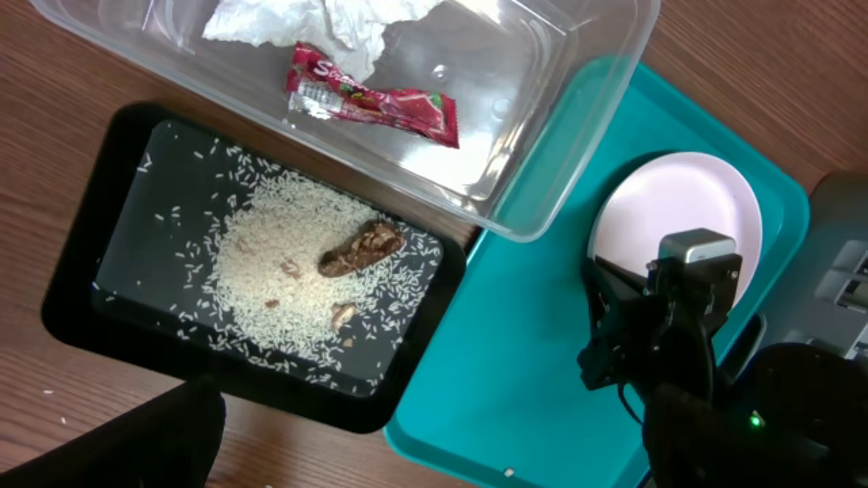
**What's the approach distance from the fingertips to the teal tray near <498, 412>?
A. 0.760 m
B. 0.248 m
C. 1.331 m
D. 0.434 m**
B

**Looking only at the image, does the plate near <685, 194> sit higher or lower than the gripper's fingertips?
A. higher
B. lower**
A

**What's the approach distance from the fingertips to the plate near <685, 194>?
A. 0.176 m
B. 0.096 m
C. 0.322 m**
C

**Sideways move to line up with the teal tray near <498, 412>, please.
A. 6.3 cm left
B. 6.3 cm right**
B

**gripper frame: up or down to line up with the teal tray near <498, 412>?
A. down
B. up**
A

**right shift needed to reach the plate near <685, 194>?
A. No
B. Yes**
B

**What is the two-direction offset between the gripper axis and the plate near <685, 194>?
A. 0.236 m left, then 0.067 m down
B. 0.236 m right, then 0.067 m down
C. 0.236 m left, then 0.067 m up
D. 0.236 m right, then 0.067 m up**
B

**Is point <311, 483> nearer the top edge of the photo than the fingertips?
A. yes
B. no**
B

